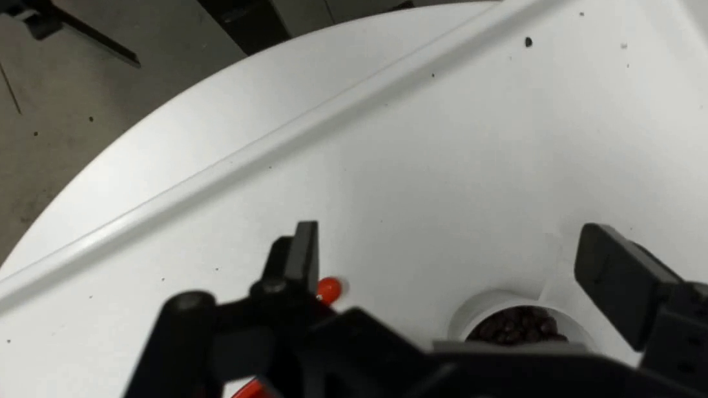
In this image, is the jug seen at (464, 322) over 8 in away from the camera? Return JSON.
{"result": true}
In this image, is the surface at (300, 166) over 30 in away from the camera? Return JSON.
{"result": false}
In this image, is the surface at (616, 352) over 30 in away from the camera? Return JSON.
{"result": false}
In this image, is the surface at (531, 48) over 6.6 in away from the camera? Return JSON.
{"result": true}
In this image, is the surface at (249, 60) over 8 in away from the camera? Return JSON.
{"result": true}
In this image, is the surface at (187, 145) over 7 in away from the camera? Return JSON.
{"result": true}
